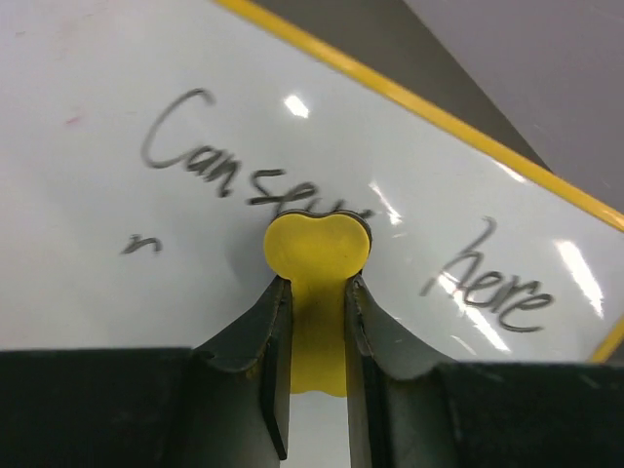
[request] What is the depth value of the yellow eraser at 318,249 in mm? Answer in JSON.
[reply] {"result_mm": 127}
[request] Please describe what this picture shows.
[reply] A dark two-fingered gripper holds a yellow, bone-shaped object over a white board with a yellow border and dark handwriting, part of which is hidden or smudged.
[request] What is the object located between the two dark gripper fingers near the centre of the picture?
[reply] It is a yellow, bone-shaped object that appears to be an eraser.
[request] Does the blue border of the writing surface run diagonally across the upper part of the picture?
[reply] A border does run diagonally there, but it is yellow rather than blue.
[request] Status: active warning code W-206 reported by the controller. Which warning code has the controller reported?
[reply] Warning code W-206.
